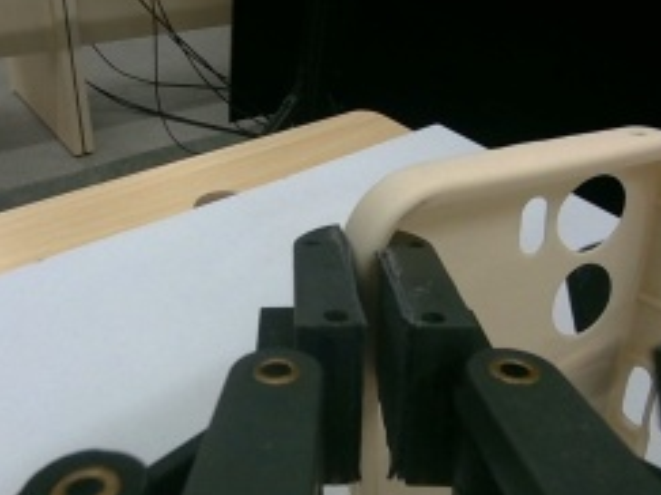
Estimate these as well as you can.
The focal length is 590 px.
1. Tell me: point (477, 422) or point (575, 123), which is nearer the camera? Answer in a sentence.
When point (477, 422) and point (575, 123) are compared by distance to the camera, the closer is point (477, 422).
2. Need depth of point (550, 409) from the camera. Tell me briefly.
In camera coordinates, point (550, 409) has a depth of 2.4 inches.
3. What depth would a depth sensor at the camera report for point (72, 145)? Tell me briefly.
The range from the camera to point (72, 145) is 68.9 inches.
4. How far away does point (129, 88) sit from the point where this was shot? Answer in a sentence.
In this image, the depth of point (129, 88) is roughly 84.5 inches.
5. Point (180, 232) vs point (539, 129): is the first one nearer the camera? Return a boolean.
True
